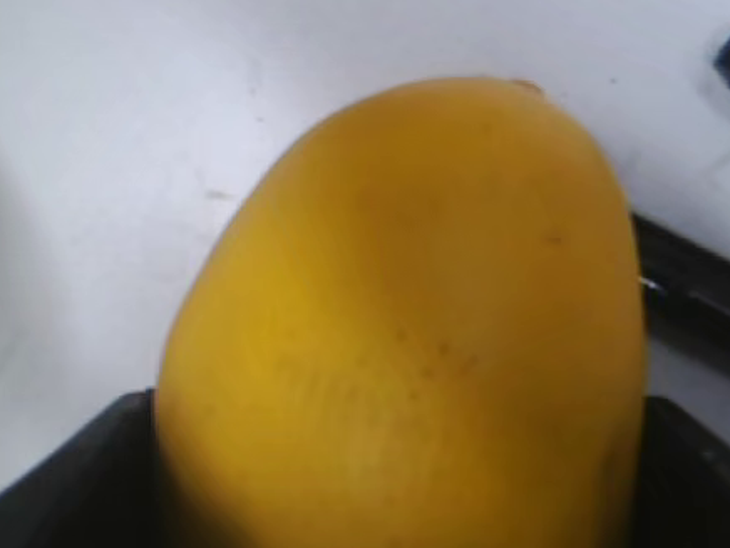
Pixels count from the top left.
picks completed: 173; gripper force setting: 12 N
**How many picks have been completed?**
173 picks

**What distance is the mango at (406, 367) from the camera at (centimeters)? Answer in a sentence.**
Looking through the camera, the mango at (406, 367) is about 8.1 centimetres away.

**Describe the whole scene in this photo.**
A smooth, rounded yellow-orange object that looks like a mango, with a few small brown specks, fills most of the view. Behind it is a pale, whitish surface with some faint marks. Blurry dark parts show at the lower left and along the right side.

**Say the depth of the spot at pixel (672, 5). Use centimeters. Answer in a sentence.**
In this image, the depth of the spot at pixel (672, 5) is roughly 13.6 centimetres.

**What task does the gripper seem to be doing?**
It seems to be grasping, or getting ready to grasp, a yellow-orange fruit-like object.

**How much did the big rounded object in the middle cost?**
The photo can't show its price, so I can't tell.

